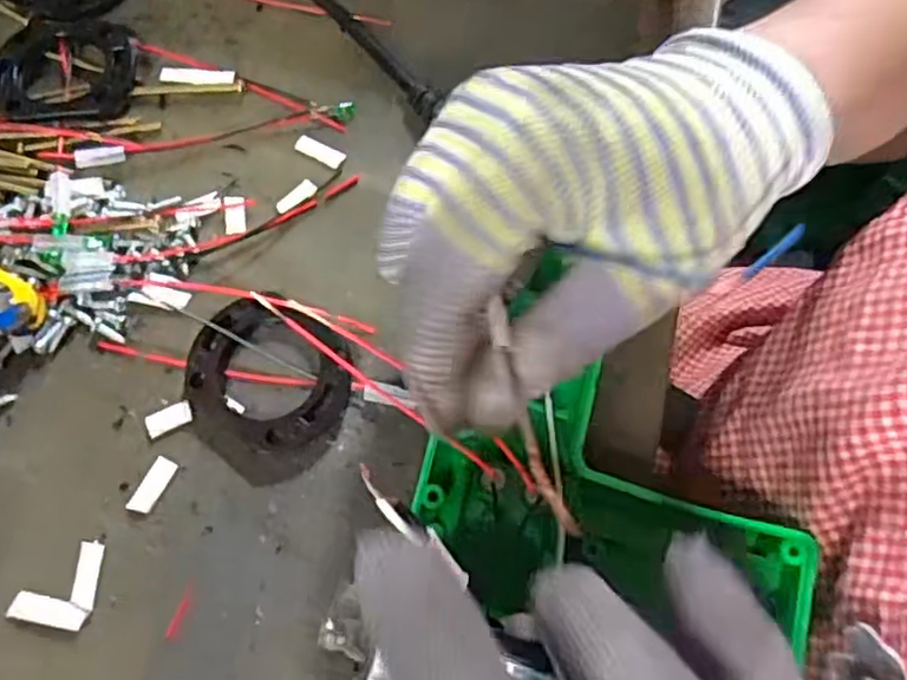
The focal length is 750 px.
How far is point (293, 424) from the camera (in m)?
0.265
